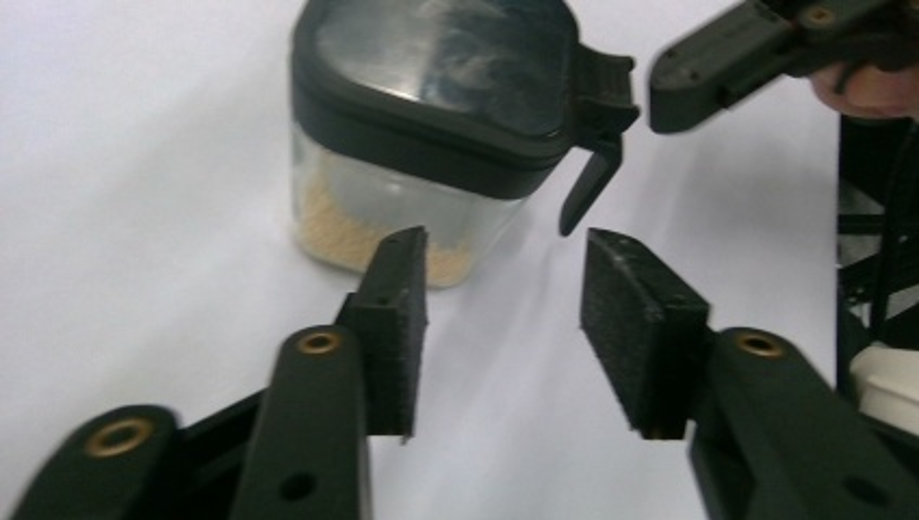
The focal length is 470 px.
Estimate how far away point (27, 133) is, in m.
0.167
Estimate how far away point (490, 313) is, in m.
0.188
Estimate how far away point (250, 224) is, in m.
0.176
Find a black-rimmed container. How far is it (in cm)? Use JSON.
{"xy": [451, 92], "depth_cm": 11.3}
